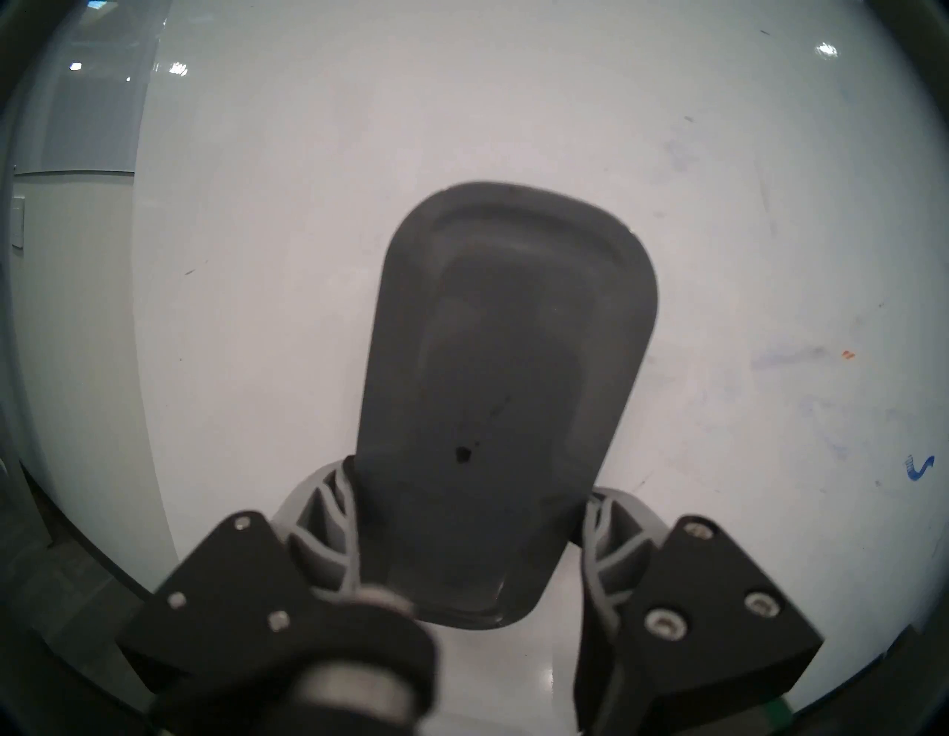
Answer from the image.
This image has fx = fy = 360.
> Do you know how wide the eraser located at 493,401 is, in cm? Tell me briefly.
The width of the eraser located at 493,401 is 6.5 centimeters.
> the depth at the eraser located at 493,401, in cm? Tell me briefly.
The z-distance from the camera to the eraser located at 493,401 is 8.7 centimeters.
